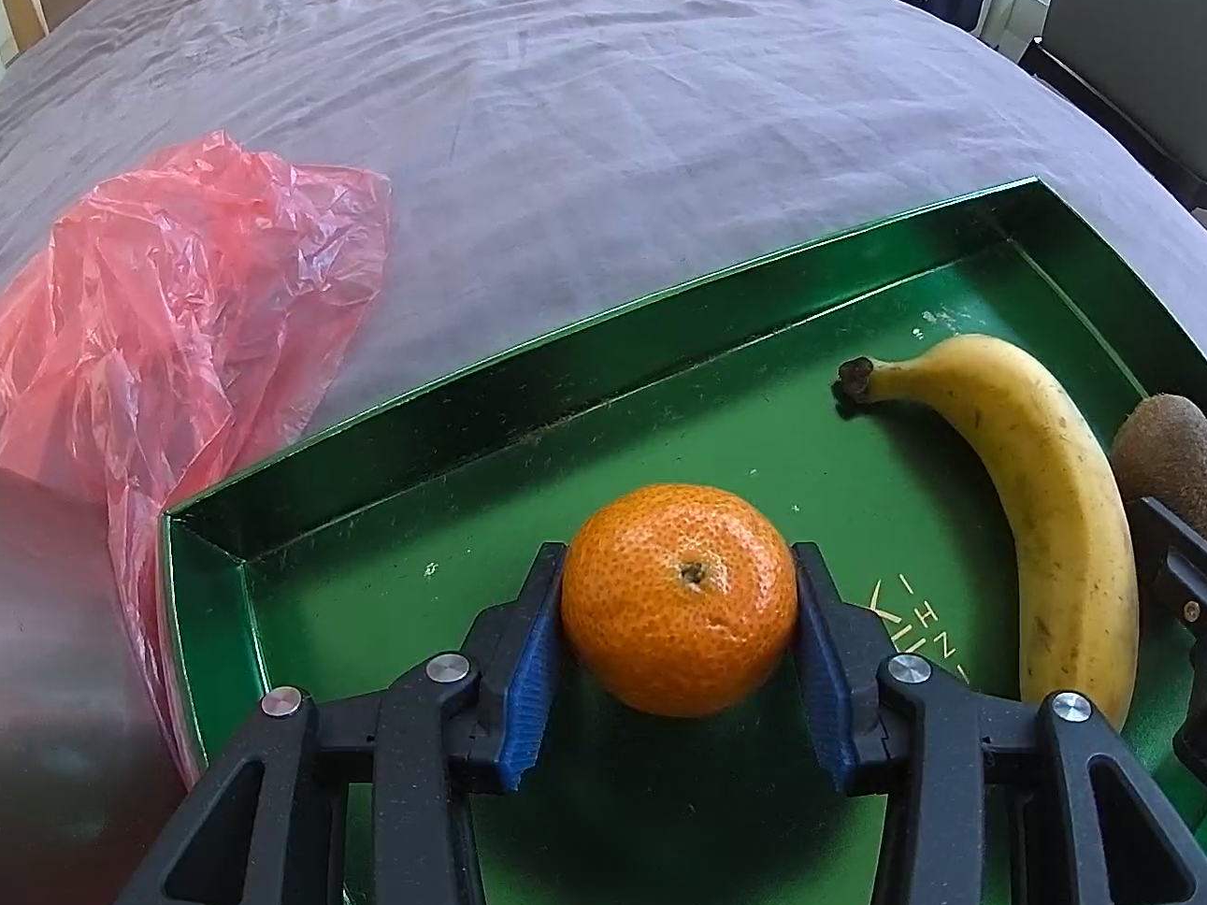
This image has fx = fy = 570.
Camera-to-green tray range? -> 131 millimeters
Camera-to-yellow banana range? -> 111 millimeters
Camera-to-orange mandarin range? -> 89 millimeters
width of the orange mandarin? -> 42 millimeters
